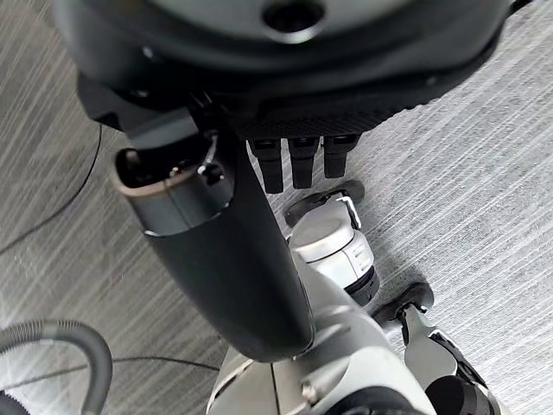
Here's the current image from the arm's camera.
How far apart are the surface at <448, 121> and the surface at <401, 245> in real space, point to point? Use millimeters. ~286 mm
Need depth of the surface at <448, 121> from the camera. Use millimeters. ~552 mm
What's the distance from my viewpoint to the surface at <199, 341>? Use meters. ~0.752 m
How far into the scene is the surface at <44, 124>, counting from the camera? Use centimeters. ~70.0 cm
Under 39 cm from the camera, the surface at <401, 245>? nope
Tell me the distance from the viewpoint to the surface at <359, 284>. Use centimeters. ~31.4 cm
